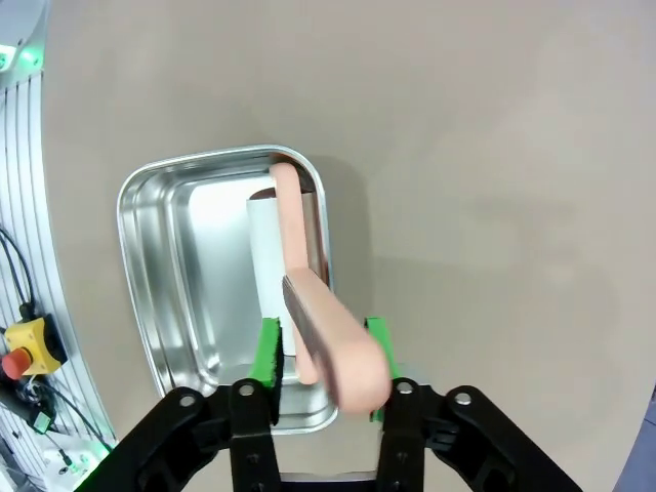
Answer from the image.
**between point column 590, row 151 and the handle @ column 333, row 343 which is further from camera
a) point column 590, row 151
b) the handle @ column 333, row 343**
a)

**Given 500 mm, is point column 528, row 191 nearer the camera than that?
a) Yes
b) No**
a)

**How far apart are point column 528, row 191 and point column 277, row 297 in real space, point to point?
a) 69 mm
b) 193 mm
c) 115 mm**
b)

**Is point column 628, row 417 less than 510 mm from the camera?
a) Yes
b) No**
a)

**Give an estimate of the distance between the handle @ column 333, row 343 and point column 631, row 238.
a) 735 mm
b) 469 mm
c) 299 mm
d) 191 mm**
c)

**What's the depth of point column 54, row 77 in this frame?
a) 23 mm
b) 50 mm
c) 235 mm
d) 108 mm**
c)

